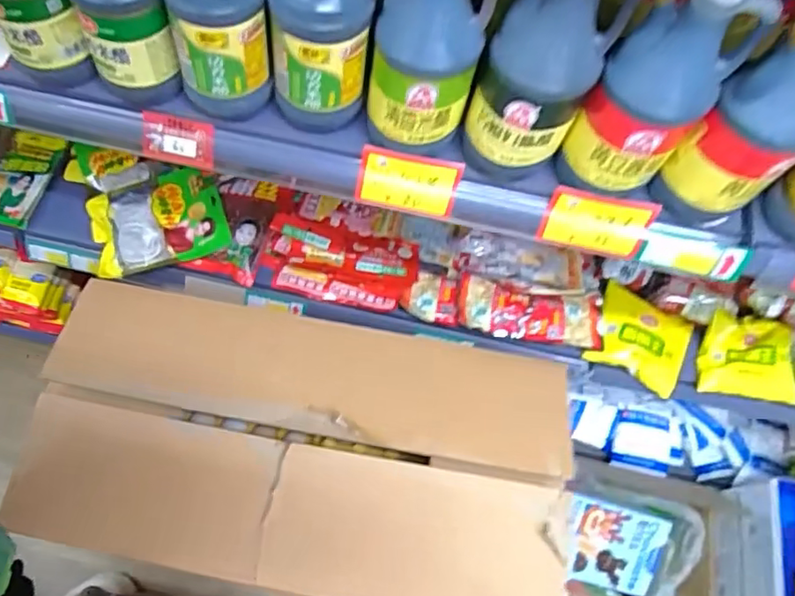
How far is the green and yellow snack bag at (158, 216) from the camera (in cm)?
91.1
